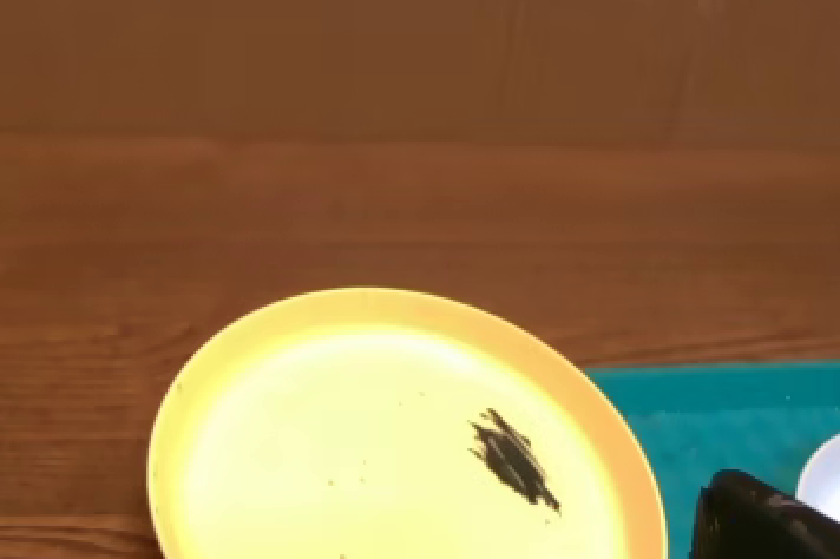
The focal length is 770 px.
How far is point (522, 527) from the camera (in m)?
0.280
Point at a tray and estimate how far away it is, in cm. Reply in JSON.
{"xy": [716, 416], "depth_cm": 34.9}
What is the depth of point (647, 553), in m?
0.264
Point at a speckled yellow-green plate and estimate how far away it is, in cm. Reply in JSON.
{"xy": [407, 503], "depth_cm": 28.2}
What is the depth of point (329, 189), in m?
0.532
